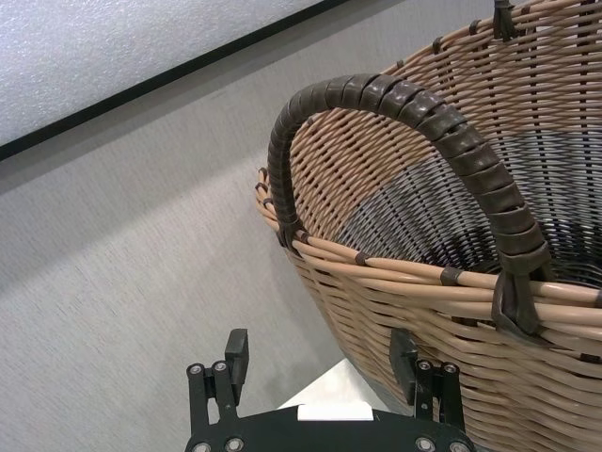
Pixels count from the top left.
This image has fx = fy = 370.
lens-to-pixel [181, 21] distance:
37 centimetres
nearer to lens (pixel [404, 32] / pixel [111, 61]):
Pixel [111, 61]
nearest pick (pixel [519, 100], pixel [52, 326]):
Pixel [519, 100]
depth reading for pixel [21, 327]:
41 centimetres
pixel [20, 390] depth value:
44 centimetres
